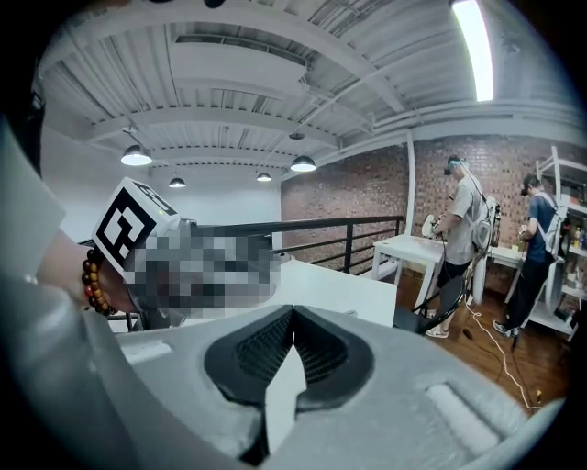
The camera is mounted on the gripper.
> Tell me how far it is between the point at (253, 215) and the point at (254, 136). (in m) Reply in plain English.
In the real scene, the point at (253, 215) and the point at (254, 136) are separated by 3.61 m, point to point.
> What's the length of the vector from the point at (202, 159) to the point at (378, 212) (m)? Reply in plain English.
distance from the point at (202, 159) to the point at (378, 212) is roughly 5.99 m
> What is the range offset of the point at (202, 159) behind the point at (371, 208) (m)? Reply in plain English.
The range offset of the point at (202, 159) beyond the point at (371, 208) is 1.40 m.
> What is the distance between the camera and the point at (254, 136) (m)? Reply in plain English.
The point at (254, 136) sits 3.13 m from the camera.
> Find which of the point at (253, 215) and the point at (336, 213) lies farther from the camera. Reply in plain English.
In this photo, of the point at (253, 215) and the point at (336, 213), the more distant one is the point at (253, 215).
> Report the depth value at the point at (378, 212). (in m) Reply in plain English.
The estimated depth of the point at (378, 212) from the camera is 2.72 m.
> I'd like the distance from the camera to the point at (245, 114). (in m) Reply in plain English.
In camera coordinates, the point at (245, 114) has a depth of 2.04 m.
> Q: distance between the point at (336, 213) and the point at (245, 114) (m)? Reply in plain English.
The actual distance between the point at (336, 213) and the point at (245, 114) is close to 3.20 m.
